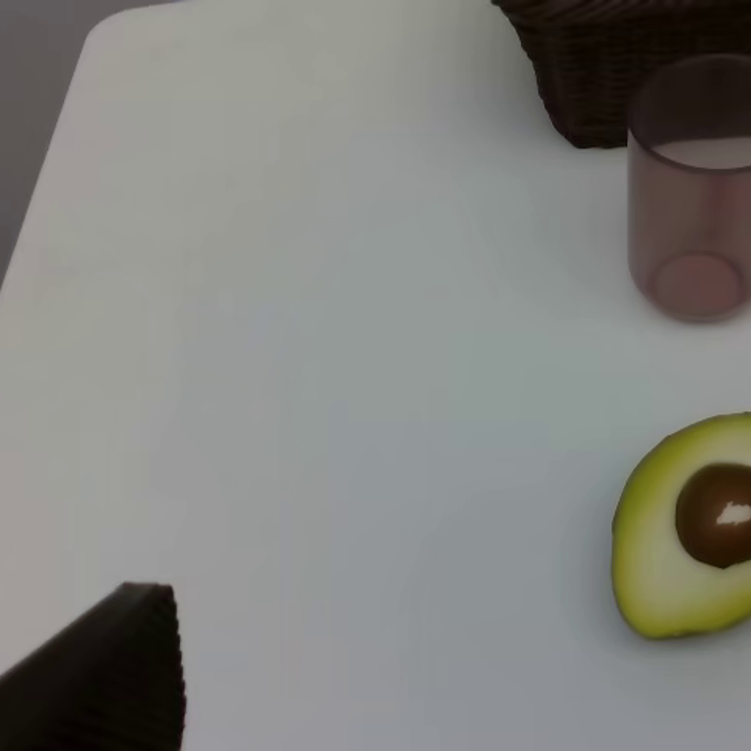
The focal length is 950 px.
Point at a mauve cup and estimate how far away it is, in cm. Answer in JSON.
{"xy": [718, 188], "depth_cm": 31.7}
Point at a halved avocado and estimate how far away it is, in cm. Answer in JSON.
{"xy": [718, 526], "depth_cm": 28.9}
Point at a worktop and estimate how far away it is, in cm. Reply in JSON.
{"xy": [293, 313], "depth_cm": 41.1}
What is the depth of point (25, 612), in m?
0.345
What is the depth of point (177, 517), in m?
0.361
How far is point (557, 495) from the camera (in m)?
0.349
